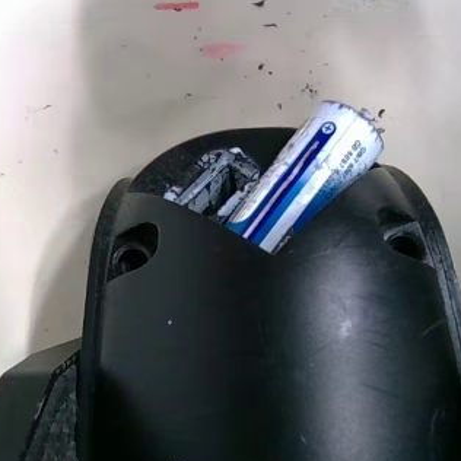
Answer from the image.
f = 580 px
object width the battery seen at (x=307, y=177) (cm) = 1.1
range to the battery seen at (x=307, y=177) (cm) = 8.9
